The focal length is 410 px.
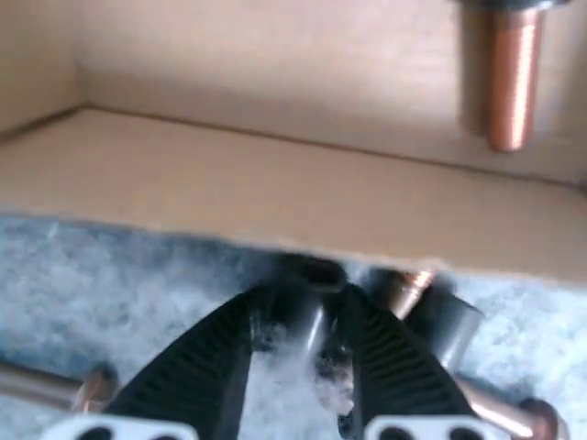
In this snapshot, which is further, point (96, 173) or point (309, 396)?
point (309, 396)

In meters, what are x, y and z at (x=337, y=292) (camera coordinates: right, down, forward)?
(0.009, 0.019, 0.110)

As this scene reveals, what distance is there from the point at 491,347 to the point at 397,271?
0.151ft

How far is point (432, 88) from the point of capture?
93 mm

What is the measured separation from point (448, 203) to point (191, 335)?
0.07 metres

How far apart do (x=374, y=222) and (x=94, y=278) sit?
84 millimetres

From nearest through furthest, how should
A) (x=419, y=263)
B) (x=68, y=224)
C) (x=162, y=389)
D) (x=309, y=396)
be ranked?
(x=419, y=263)
(x=162, y=389)
(x=68, y=224)
(x=309, y=396)

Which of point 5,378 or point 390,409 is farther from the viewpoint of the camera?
point 5,378

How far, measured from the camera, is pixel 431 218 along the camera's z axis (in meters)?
0.07

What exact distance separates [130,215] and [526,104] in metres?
0.08

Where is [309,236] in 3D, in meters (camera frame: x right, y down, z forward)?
(0.001, 0.002, 0.061)

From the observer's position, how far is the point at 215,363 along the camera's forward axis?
9.2cm

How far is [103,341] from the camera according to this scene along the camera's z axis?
0.12 m

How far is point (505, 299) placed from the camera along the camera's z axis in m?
0.12

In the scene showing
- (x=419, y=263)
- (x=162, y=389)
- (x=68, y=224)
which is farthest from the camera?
(x=68, y=224)

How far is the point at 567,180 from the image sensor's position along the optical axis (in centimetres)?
10.3

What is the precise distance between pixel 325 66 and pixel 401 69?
0.02 metres

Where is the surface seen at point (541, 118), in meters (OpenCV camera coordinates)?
(0.056, -0.024, 0.097)

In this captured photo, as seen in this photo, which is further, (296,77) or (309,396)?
(309,396)

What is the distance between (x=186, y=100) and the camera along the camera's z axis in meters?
0.09

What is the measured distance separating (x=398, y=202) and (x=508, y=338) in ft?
0.27

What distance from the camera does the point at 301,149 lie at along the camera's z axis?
9.4 cm

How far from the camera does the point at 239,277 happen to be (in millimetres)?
115
